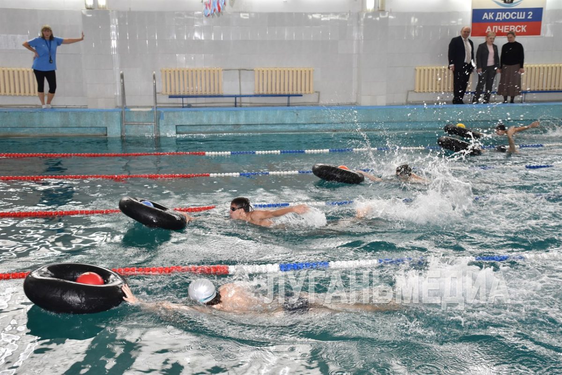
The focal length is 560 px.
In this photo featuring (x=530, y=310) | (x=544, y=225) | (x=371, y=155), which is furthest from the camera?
(x=371, y=155)

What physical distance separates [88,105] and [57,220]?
22.2ft

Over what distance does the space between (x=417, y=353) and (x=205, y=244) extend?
83.6 inches

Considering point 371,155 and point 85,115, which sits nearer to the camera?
point 371,155

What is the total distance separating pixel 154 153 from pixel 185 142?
3.89ft

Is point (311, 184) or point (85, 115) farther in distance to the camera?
point (85, 115)

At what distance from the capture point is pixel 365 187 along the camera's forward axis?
20.5ft

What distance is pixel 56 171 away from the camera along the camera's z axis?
716cm

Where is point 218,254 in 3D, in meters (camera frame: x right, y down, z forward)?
(-0.48, 0.52, 4.26)

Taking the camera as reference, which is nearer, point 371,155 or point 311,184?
point 311,184

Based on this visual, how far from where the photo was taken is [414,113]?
10984 millimetres

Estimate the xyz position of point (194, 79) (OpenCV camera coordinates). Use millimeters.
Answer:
(-1798, -2236, 11555)

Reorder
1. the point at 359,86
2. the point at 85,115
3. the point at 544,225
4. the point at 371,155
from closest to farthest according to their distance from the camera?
1. the point at 544,225
2. the point at 371,155
3. the point at 85,115
4. the point at 359,86

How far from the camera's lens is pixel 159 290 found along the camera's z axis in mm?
3652

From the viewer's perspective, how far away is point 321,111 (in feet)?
35.3

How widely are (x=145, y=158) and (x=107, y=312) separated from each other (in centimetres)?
497

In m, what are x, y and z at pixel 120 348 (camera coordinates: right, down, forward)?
(-0.87, 0.87, 2.99)

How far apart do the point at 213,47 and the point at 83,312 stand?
9.31 m

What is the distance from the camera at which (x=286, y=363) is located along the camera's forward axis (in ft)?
9.23

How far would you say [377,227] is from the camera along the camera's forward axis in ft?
15.7

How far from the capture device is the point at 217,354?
2920 millimetres

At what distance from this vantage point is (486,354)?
2842mm

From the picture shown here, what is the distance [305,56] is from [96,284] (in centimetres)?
951
